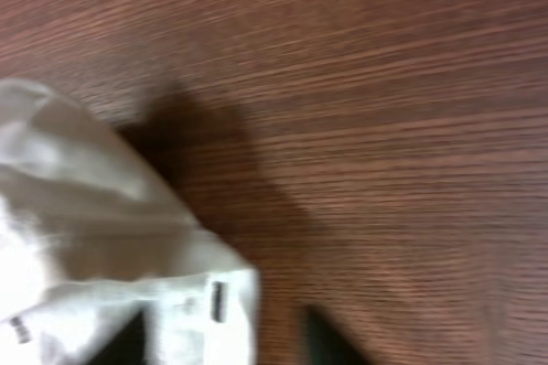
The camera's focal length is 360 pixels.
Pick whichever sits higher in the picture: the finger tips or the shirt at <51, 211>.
The shirt at <51, 211>
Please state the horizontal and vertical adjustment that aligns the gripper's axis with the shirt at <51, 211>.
Left by 4.8 cm / up by 2.7 cm
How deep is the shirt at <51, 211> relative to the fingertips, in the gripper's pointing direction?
0.9 cm
